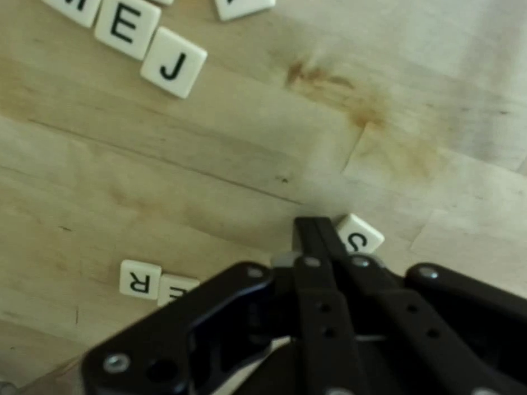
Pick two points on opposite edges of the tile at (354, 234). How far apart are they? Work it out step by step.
Physical size ≈ 2.3 cm
Edge pixels: (335, 221), (376, 250)
Size in the image = sqrt((376 - 335)^2 + (250 - 221)^2) = 50 px
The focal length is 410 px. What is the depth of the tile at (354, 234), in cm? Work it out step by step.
Depth = focal length * physical size / size in the image = 410 * 2.3 / 50 = 18.9 cm
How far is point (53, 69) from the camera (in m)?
0.153
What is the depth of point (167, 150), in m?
0.165
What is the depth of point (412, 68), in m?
0.142
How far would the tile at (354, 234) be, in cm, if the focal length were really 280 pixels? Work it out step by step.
Depth = focal length * physical size / size in the image = 280 * 2.3 / 50 = 12.9 cm
